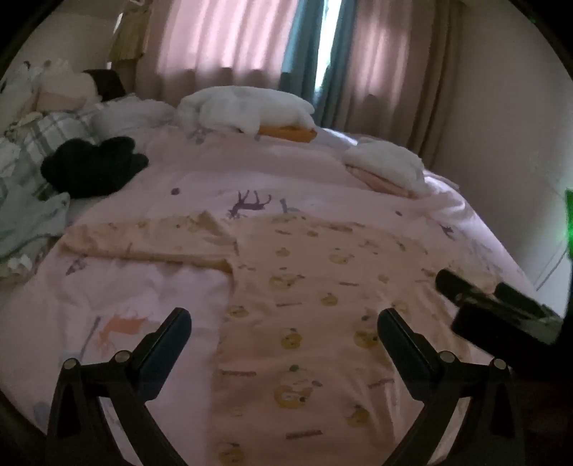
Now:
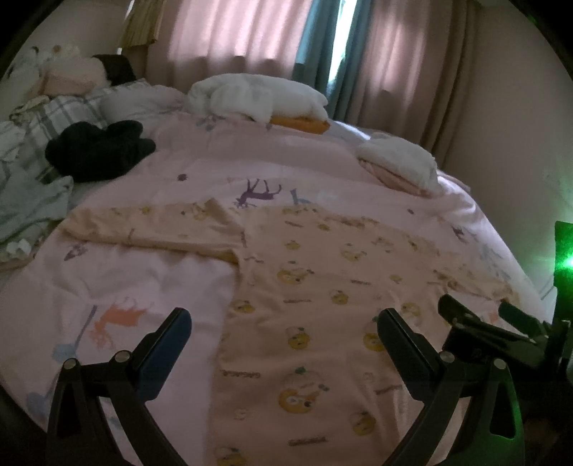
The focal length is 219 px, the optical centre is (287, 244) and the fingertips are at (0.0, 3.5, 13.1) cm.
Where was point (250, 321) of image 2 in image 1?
[244, 324]
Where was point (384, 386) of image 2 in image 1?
[375, 380]
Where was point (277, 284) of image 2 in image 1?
[269, 289]
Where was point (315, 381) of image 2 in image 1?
[308, 377]
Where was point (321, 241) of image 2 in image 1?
[310, 246]
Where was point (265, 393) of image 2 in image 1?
[261, 390]
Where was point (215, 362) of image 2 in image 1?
[213, 363]
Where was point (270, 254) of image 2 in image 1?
[262, 262]
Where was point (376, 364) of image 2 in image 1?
[366, 360]
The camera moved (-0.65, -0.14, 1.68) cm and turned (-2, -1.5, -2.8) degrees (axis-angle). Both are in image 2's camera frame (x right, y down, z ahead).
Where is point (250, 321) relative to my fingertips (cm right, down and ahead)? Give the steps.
Match in image 1: (244, 324)
Lens distortion: small
Without the rotation = (244, 324) rotated by (2, 1.5, 2.8) degrees = (247, 313)
Parallax in y = 313 − 321 = -8 px, too small to triangulate
Depth by eye ≈ 21.3 cm
Right of the camera ≈ -3.8 cm
Down from the camera ≈ 7.8 cm
Offset = (right, down, depth) − fingertips = (-3.8, 7.8, 21.3) − (0.0, 3.5, 13.1) = (-3.8, 4.3, 8.2) cm
Between the fingers? no
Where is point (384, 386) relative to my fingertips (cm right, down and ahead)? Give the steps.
Match in image 1: (375, 380)
Lens distortion: too large to triangulate
Depth by eye ≈ 17.4 cm
Right of the camera ≈ 10.0 cm
Down from the camera ≈ 14.5 cm
Offset = (right, down, depth) − fingertips = (10.0, 14.5, 17.4) − (0.0, 3.5, 13.1) = (10.0, 11.0, 4.3) cm
Between the fingers? no
